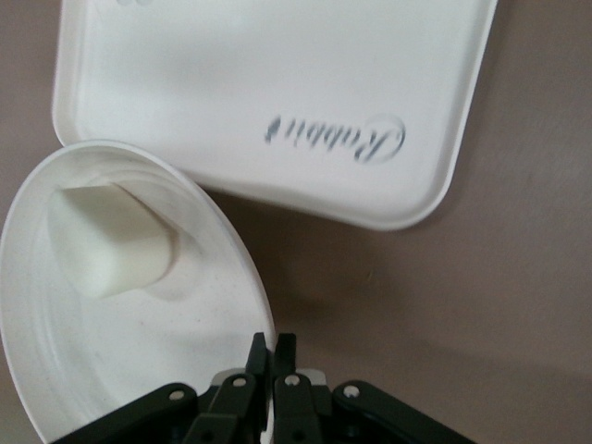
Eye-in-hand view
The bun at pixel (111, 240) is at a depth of 0.177 m.
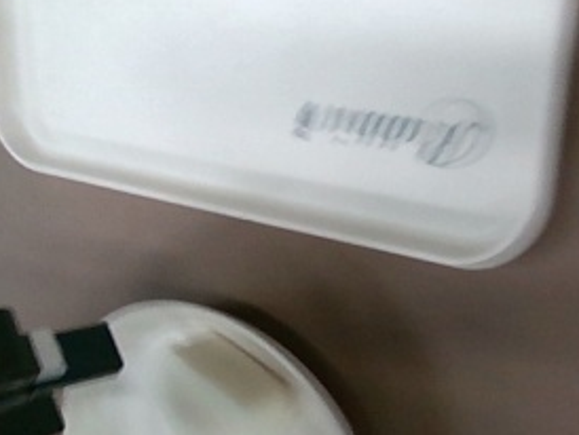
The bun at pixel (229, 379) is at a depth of 0.407 m.
